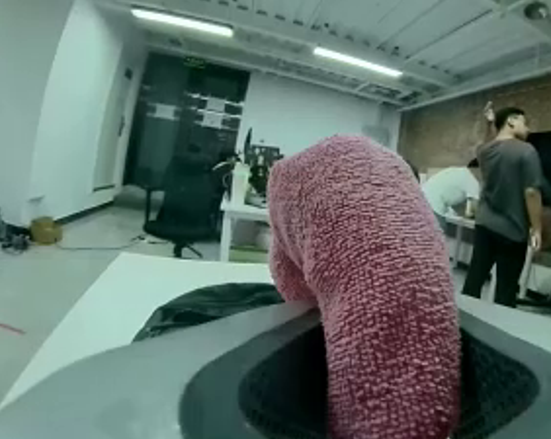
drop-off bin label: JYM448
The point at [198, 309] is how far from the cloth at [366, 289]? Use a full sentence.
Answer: From the cloth at [366, 289] to the point at [198, 309] it is 0.50 metres.
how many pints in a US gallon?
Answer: There are 8 US pints in a US gallon.
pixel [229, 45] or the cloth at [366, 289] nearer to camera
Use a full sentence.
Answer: Comparing how far pixel [229, 45] and the cloth at [366, 289] are from the camera, the nearer is the cloth at [366, 289].
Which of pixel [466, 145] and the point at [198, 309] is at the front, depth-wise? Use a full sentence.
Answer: In the comparison between pixel [466, 145] and the point at [198, 309], the closer to the camera is the point at [198, 309].
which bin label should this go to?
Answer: It should go to the bin labelled JYM448.
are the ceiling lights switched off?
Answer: No, they're on.
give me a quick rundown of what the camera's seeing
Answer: A pink textured cloth is bunched up right in front of the camera, above a grey and black gripper. Behind it is a bright workspace with a white table, a dark office chair and a cluttered desk. Two people are over on the right, one standing and one bending over.
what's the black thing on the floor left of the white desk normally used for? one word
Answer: Sitting
